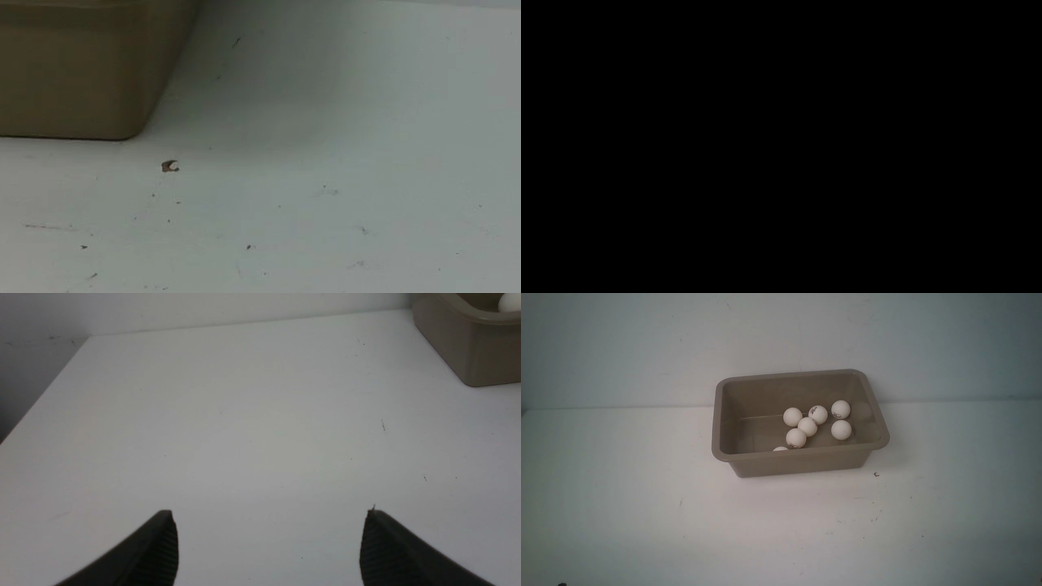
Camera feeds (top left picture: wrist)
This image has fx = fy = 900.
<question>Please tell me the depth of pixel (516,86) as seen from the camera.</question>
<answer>Approx. 47.9 cm.</answer>
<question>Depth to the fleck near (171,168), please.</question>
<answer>Approx. 43.2 cm.</answer>
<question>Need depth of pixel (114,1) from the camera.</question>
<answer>Approx. 37.4 cm.</answer>
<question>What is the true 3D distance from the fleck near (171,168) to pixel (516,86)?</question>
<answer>Approx. 19.1 cm.</answer>
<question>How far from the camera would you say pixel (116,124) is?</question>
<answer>Approx. 44.1 cm.</answer>
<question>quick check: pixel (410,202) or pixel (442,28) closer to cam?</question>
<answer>Pixel (410,202).</answer>
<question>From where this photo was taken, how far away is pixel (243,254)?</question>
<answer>Approx. 37.4 cm.</answer>
